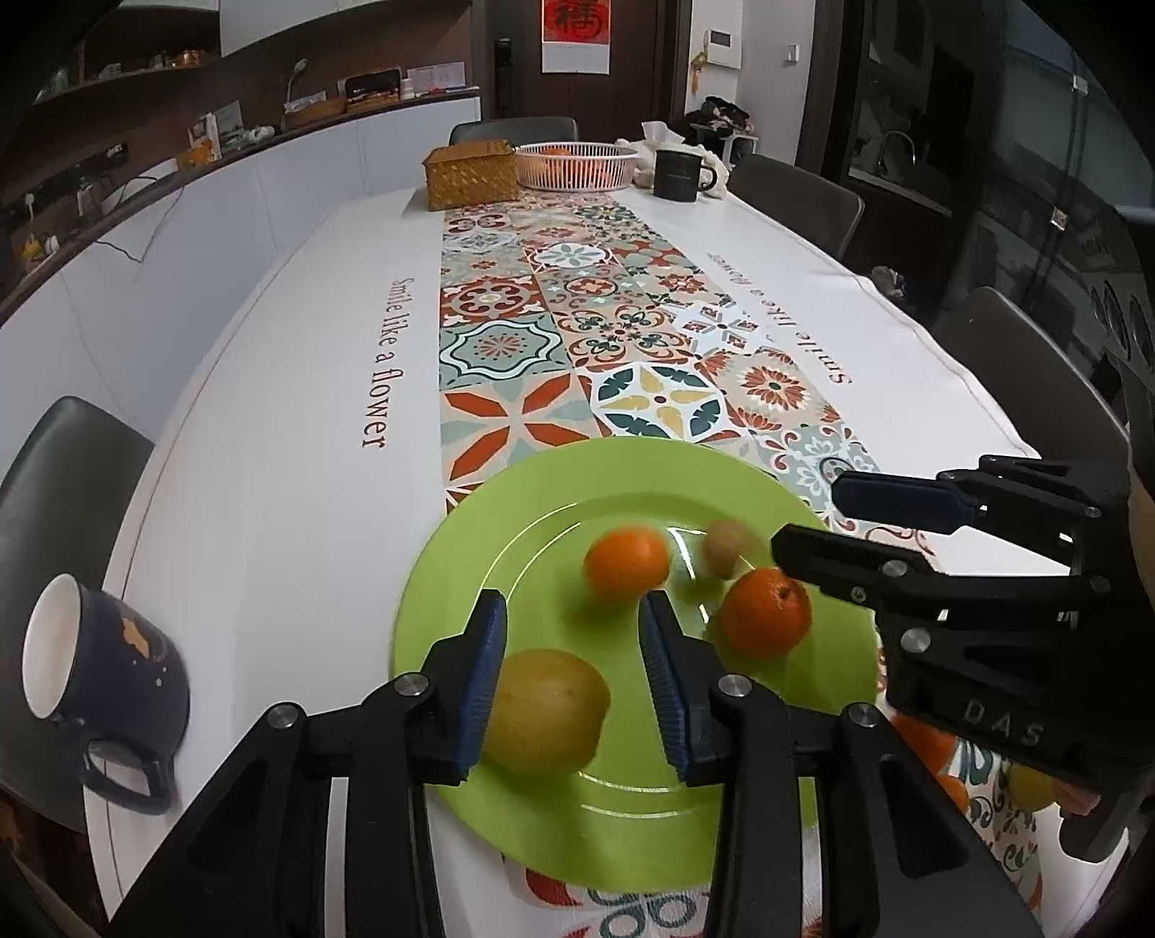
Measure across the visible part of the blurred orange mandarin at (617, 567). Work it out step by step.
Real size ≈ 3.8 cm
Edge pixels: (586, 583), (667, 542)
Size in pixels = sqrt((667 - 586)^2 + (583 - 542)^2) = 91 px
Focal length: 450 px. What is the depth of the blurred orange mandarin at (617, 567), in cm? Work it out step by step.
Depth = focal length * real size / size in pixels = 450 * 3.8 / 91 = 18.8 cm
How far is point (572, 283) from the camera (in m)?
0.414
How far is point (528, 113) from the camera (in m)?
1.548
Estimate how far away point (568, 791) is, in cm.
14.3
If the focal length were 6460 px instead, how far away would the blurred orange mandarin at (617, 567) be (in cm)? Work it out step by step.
Depth = focal length * real size / size in pixels = 6460 * 3.8 / 91 = 269.8 cm
